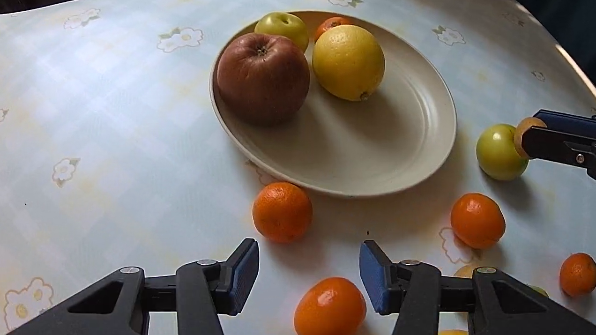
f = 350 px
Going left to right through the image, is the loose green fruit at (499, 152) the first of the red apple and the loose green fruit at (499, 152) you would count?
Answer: no
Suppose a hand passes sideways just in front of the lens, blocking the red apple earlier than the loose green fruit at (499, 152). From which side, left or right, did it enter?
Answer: left
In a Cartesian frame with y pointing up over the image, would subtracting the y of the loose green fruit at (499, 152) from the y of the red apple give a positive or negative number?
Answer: positive
